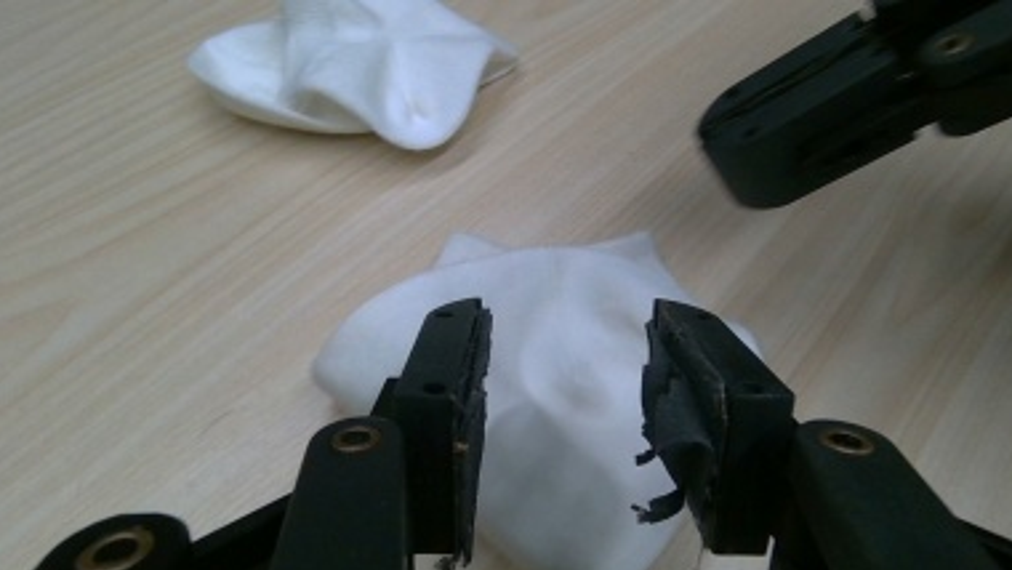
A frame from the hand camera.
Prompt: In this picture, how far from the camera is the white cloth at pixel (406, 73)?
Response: 7.9 inches.

